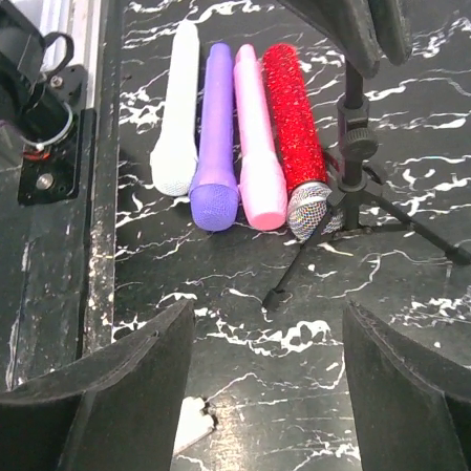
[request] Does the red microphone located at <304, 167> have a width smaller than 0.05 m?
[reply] Yes
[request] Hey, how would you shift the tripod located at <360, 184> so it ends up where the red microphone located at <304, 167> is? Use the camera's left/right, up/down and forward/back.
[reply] Left: 0.034 m, up: 0.028 m, forward: 0.073 m
